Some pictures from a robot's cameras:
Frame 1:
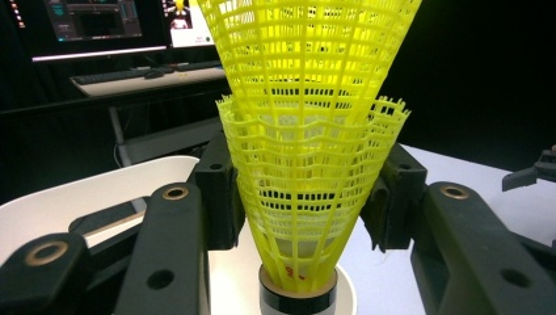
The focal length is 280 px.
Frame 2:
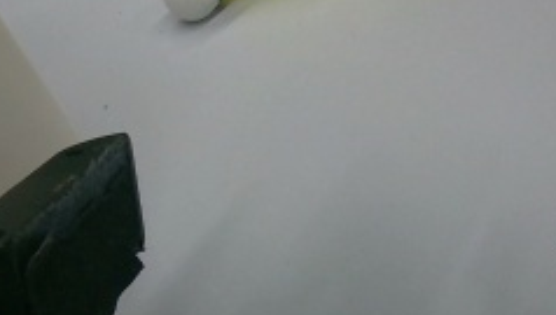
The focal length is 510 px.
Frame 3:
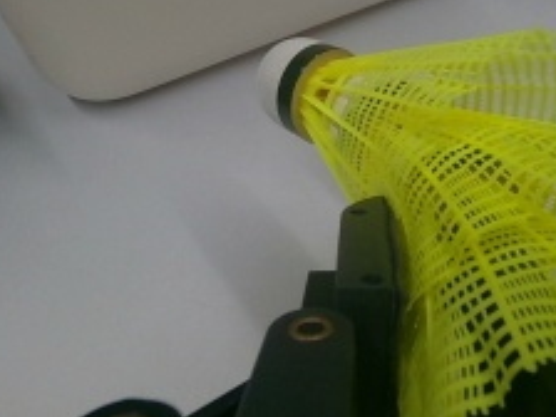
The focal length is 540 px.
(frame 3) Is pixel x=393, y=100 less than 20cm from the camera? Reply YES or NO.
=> YES
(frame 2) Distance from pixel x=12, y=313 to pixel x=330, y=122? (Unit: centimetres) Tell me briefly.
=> Somewhere around 13cm.
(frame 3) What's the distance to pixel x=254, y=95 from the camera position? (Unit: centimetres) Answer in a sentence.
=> Pixel x=254, y=95 sits about 26cm away.
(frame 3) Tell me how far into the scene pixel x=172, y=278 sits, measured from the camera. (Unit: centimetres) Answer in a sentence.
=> Pixel x=172, y=278 sits about 19cm away.
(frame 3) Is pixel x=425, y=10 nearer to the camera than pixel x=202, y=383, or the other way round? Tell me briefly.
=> Pixel x=202, y=383, by the look of it.
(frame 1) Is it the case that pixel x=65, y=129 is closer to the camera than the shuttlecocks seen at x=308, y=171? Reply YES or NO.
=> NO
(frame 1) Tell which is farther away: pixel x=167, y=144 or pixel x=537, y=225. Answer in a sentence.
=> I think pixel x=167, y=144.
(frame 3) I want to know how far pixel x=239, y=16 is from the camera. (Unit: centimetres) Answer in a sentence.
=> It's about 26cm away.
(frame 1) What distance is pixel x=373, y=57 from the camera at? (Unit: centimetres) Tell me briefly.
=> Depth: 6cm.
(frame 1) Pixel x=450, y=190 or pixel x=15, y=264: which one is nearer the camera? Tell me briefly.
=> Looks like pixel x=15, y=264.
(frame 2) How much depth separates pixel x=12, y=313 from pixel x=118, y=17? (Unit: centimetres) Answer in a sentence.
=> It's 21cm farther away.
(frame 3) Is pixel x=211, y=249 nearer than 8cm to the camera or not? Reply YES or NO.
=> NO
